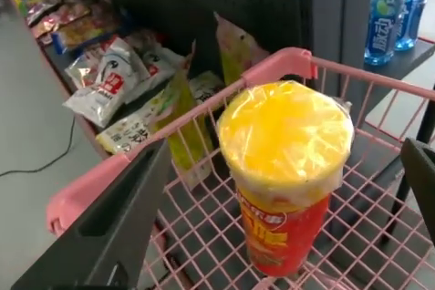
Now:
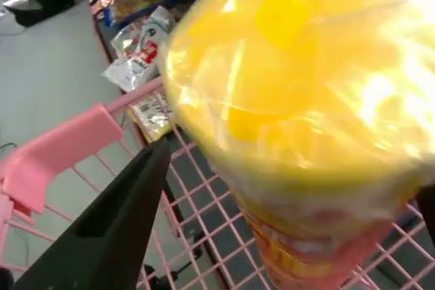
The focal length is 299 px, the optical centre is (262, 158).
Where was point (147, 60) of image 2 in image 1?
[112, 91]
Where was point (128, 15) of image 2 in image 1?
[80, 43]
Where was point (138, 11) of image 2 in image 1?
[90, 38]
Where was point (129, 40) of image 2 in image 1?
[87, 69]
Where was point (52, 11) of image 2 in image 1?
out of view
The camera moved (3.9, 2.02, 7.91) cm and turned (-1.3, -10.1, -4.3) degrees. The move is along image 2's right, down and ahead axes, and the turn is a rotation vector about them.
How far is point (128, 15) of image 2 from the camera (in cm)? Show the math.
In image 1: (80, 43)
Lens distortion: small
Without the rotation = (80, 43) rotated by (1.3, 10.1, 4.3) degrees = (153, 34)
Shift in x = 153 − 128 = 25 px
Pixels from centre = 153 − 262 = -109 px
Depth = (focal length × move right − pixels from centre × move ahead) / shift = (299 × 3.9 − (-109) × 7.91) / 25 = (1166.1 − (-862.19)) / 25 = 2028.29 / 25 = 81.1 cm
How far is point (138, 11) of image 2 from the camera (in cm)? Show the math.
In image 1: (90, 38)
Lens distortion: small
Without the rotation = (90, 38) rotated by (1.3, 10.1, 4.3) degrees = (162, 30)
Shift in x = 162 − 138 = 24 px
Pixels from centre = 162 − 262 = -100 px
Depth = (focal length × move right − pixels from centre × move ahead) / shift = (299 × 3.9 − (-100) × 7.91) / 24 = (1166.1 − (-791)) / 24 = 1957.1 / 24 = 81.5 cm
